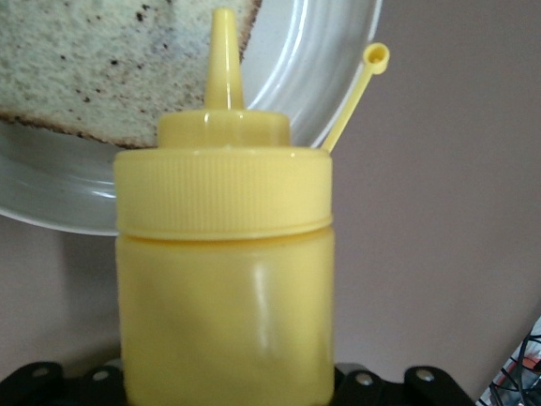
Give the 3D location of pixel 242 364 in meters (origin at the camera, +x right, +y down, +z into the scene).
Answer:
(-0.005, 0.031, 0.068)

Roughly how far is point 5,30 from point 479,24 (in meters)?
0.236

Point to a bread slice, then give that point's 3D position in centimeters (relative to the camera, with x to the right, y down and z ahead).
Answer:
[106,56], at (-6.3, -5.6, 13.7)

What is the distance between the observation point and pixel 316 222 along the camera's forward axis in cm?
7.6

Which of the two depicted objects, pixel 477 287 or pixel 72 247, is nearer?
pixel 72 247

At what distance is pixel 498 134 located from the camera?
0.268 meters

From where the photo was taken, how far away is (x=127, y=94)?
0.482 ft

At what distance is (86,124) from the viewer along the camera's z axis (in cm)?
14.6

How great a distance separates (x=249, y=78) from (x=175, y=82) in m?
0.036

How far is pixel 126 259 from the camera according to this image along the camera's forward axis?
0.072 meters

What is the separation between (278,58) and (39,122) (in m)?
0.104

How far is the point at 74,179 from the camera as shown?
6.22 inches

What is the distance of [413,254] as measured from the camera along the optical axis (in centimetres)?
30.3

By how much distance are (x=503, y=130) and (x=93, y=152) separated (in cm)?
27.6

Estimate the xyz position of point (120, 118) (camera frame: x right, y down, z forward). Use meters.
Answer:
(-0.062, -0.035, 0.150)

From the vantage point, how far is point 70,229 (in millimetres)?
153

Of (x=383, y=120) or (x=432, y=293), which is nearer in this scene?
(x=383, y=120)

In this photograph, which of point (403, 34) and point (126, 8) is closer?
point (126, 8)
